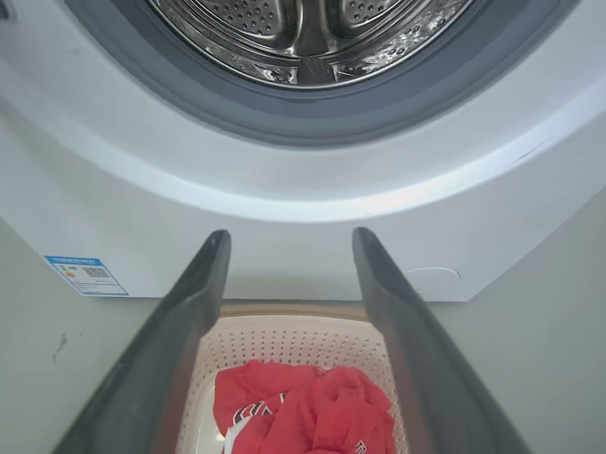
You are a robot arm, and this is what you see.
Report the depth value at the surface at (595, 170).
Approx. 11.0 in.
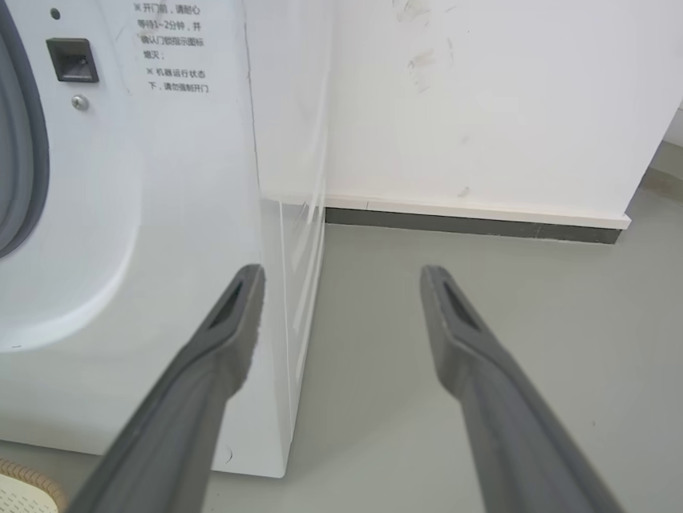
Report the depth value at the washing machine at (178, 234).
Approx. 9.8 in.
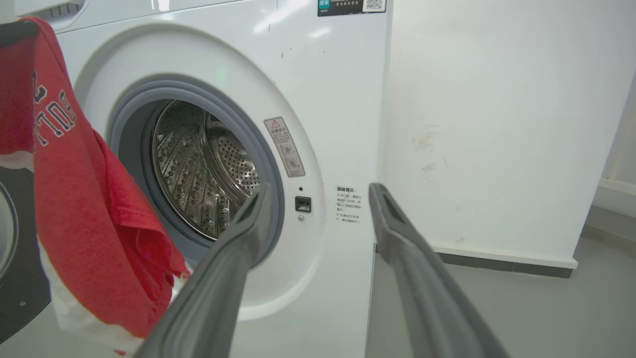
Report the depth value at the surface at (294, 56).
Approx. 10.4 in.
